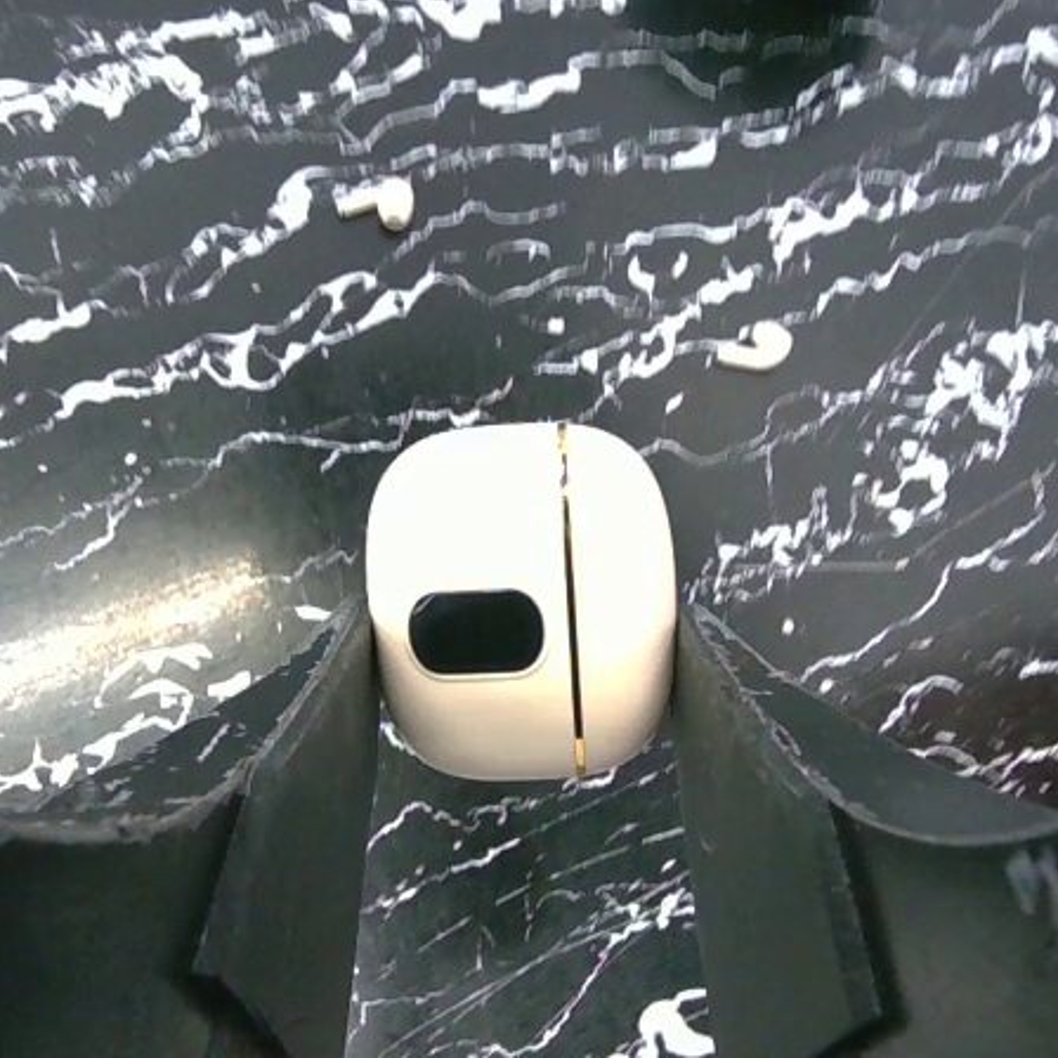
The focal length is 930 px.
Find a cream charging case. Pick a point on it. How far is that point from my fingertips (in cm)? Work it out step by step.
Where the fingertips would meet: pixel (527, 622), depth ≈ 14.9 cm
Cream charging case: pixel (520, 560), depth ≈ 12.8 cm
Forward = object depth - fingertip depth = 12.8 - 14.9 = -2.1 cm
Right of the fingertips ≈ -0.1 cm
Down from the fingertips ≈ -1.1 cm
Straight-line distance = √(forward² + right² + down²) = √((-2.1)² + (-0.1)² + (-1.1)²) = 2.4 cm
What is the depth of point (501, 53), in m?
0.44
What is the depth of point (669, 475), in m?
0.38
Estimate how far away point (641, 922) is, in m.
0.32
